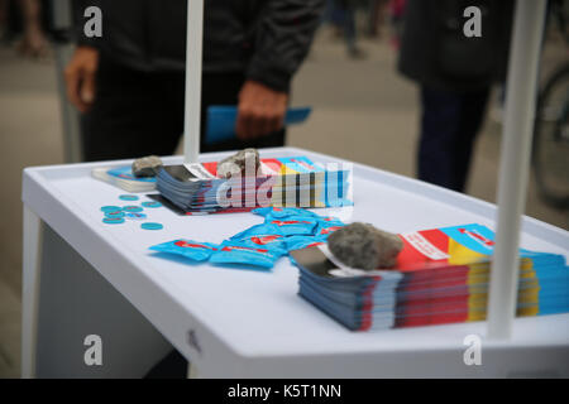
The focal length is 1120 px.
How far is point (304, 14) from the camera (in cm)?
179.7
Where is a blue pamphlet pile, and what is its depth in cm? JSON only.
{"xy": [253, 187], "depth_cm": 133.8}
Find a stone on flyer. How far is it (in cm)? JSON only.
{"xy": [364, 246], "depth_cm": 106.1}
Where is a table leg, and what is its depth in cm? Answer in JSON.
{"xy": [30, 291], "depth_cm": 143.1}
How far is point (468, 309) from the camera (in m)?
1.064
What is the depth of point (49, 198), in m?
1.343
